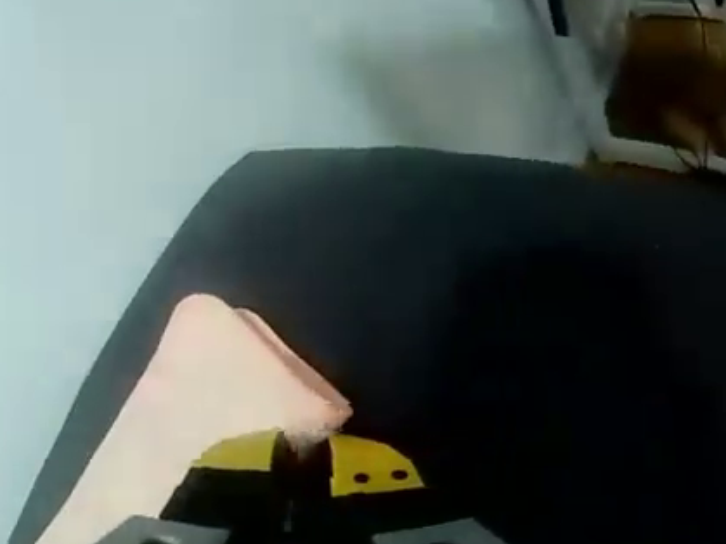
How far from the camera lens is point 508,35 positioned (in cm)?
73.2

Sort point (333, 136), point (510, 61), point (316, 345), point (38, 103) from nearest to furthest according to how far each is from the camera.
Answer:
1. point (316, 345)
2. point (38, 103)
3. point (333, 136)
4. point (510, 61)

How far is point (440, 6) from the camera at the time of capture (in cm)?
60.1

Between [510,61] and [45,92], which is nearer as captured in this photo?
[45,92]

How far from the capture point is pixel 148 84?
39.6cm

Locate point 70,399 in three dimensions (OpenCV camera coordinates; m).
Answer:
(-0.485, 0.225, 0.446)

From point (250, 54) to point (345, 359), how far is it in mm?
507

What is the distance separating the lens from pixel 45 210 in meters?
0.364

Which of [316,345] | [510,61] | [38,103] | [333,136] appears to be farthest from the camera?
[510,61]

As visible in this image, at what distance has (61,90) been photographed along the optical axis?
12.81 inches

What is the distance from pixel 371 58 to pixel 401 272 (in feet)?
1.847

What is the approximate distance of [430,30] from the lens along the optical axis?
60.9cm

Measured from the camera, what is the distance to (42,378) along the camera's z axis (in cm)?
41.1

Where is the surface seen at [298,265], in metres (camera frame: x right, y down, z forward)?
(-0.035, -0.003, 0.201)

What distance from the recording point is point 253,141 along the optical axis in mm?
510

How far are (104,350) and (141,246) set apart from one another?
16.8 centimetres

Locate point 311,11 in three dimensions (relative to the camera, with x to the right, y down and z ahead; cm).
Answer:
(-6.9, -42.3, 48.2)

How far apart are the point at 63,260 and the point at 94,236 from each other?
0.209 ft

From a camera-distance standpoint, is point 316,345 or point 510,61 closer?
point 316,345

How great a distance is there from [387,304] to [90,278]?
0.496 metres

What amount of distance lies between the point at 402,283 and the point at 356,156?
0.121 meters

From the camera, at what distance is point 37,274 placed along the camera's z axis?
1.237 feet

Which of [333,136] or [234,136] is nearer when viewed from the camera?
[234,136]
